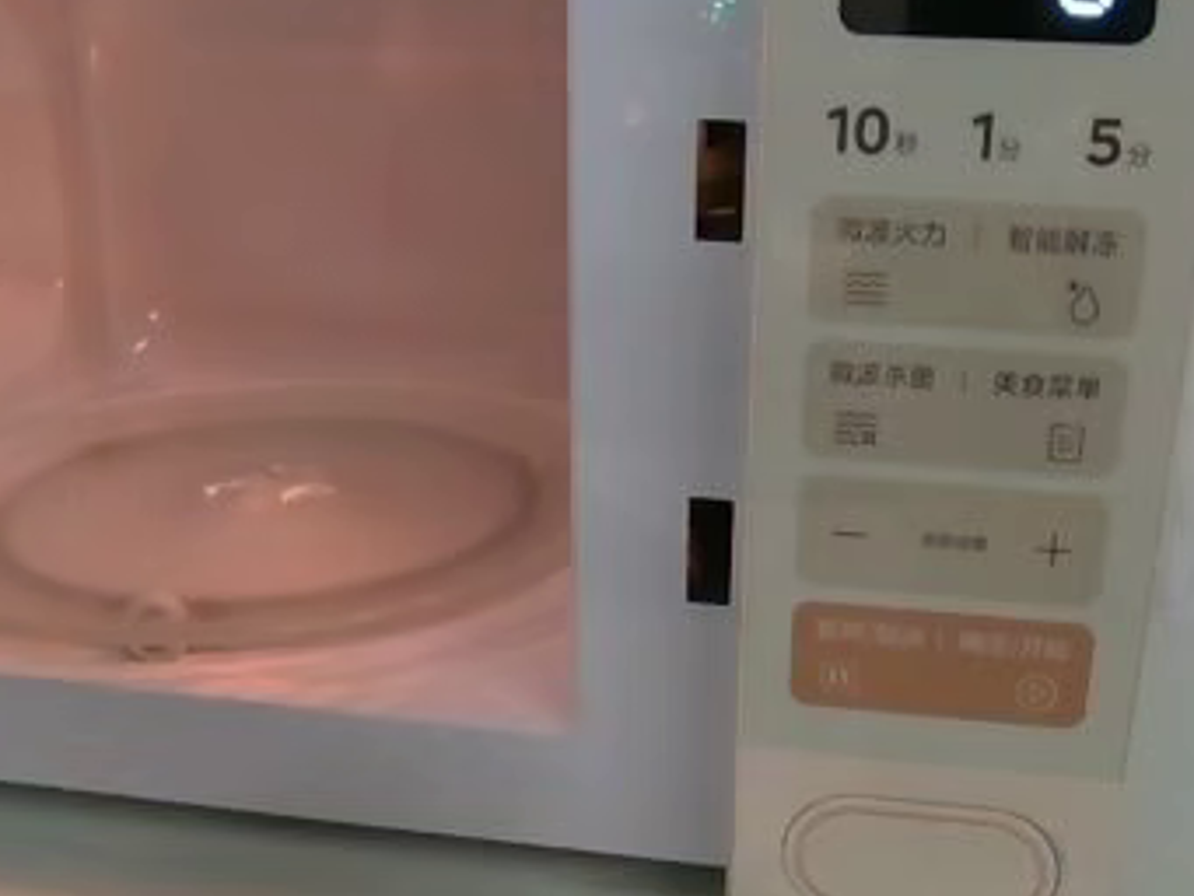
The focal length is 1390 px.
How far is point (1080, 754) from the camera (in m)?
0.276
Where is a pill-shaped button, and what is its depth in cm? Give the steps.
Pixel: (919, 866)
Edge pixels: (782, 846), (1060, 873)
Apparent span = sqrt((1060 - 782)^2 + (873 - 846)^2) = 279 px
True span ≈ 5.8 cm
Depth = focal length * true span / apparent span = 1390 * 5.8 / 279 = 28.9 cm
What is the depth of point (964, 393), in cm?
25.4
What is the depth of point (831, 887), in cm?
29.5
